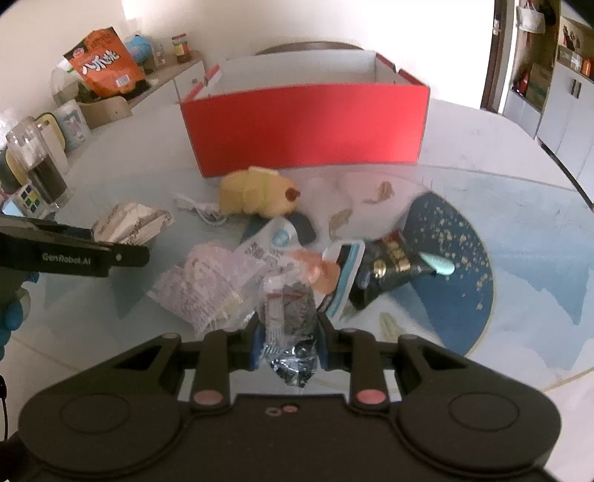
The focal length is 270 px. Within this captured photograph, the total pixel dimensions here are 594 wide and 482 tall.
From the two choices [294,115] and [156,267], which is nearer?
[156,267]

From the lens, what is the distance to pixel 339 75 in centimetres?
40.3

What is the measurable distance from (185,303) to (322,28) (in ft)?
3.840

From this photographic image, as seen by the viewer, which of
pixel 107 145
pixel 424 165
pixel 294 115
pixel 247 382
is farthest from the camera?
pixel 107 145

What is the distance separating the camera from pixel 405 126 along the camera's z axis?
0.280m

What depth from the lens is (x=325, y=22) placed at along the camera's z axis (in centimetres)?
81.6

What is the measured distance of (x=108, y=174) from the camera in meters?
0.395

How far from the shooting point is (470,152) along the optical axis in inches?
13.39

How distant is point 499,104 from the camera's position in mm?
1995

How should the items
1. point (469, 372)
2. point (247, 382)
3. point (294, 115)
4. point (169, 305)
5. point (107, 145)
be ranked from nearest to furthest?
1. point (469, 372)
2. point (247, 382)
3. point (169, 305)
4. point (294, 115)
5. point (107, 145)

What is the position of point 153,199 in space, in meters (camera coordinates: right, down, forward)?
(-0.179, -0.070, 0.324)

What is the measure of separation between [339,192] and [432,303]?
15.5cm

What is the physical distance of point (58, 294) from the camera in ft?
0.787

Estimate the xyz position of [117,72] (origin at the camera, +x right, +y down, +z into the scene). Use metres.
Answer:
(-0.480, -0.503, 0.530)

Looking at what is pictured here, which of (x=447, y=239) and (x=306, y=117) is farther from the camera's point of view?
(x=306, y=117)

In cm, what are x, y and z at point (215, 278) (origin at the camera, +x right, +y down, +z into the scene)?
(-5.2, 1.7, 18.5)

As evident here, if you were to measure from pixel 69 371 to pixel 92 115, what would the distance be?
0.740 metres

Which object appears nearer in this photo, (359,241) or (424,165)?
(359,241)

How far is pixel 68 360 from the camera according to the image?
0.621ft

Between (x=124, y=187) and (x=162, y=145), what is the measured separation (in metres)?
0.115

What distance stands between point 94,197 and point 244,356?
0.416 m

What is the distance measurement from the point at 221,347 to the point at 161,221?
0.604 feet

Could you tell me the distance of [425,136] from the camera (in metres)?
0.368
